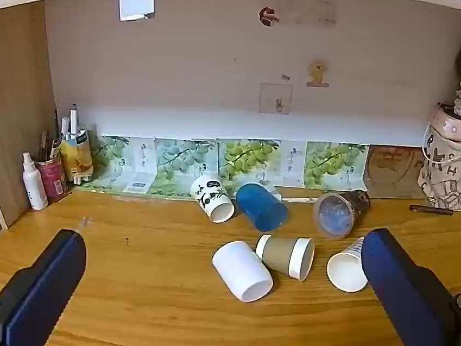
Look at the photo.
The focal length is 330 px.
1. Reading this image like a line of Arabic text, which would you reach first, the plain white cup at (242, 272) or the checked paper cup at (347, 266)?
The checked paper cup.
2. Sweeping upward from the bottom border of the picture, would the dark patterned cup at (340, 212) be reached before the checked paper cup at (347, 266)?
No.
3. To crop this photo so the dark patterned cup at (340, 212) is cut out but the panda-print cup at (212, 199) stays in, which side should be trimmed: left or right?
Right.
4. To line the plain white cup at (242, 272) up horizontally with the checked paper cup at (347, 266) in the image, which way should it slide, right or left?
Right.
